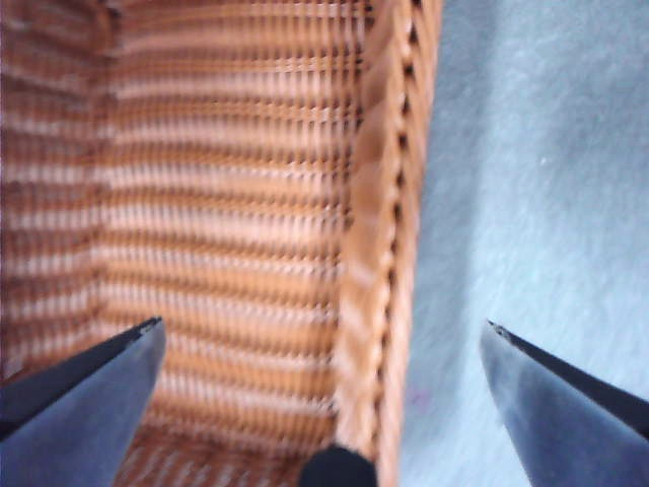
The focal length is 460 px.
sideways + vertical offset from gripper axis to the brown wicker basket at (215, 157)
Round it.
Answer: Left by 6 cm, up by 3 cm.
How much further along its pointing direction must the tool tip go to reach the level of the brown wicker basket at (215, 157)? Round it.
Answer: 11 cm.
